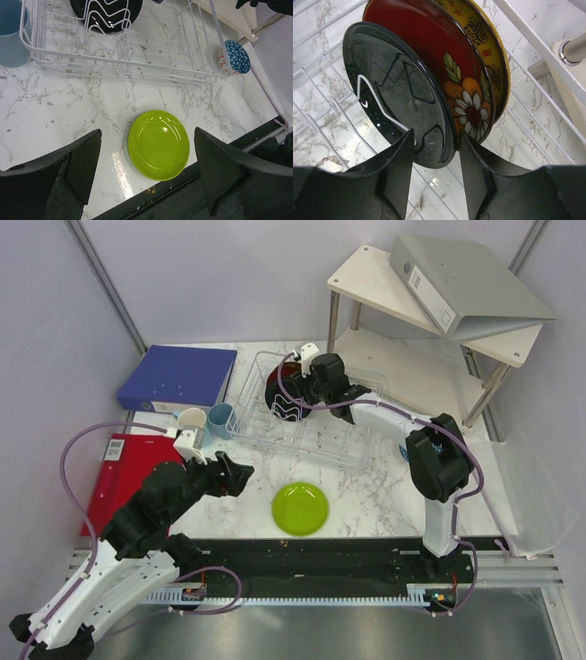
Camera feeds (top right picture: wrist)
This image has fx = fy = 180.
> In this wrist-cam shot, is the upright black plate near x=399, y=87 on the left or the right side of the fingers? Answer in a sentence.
The upright black plate near x=399, y=87 lies to the gripper's left.
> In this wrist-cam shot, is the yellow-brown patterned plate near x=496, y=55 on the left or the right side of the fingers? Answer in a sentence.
The yellow-brown patterned plate near x=496, y=55 lies to the gripper's right.
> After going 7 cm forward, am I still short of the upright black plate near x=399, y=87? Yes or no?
No
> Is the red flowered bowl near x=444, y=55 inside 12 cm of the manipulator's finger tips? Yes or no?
Yes
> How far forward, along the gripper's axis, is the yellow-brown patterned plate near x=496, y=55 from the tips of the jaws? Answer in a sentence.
Looking down the gripper's axis, the fingertips are behind the yellow-brown patterned plate near x=496, y=55 by 3.5 cm.
